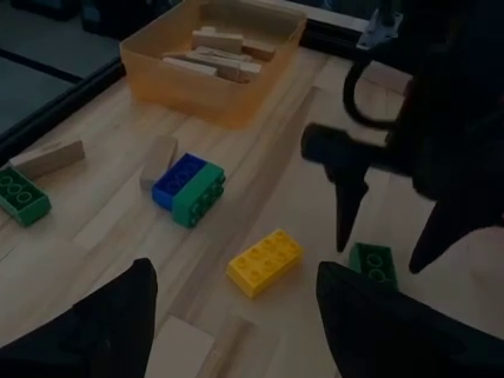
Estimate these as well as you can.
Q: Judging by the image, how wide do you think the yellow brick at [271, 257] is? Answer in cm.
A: approx. 3.4 cm
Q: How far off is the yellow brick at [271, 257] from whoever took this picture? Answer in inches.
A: approx. 13.1 in
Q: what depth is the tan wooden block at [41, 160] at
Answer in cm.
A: approx. 39.8 cm
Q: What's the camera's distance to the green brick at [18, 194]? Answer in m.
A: approx. 0.362 m
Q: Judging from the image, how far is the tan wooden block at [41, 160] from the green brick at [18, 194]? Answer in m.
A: approx. 0.053 m
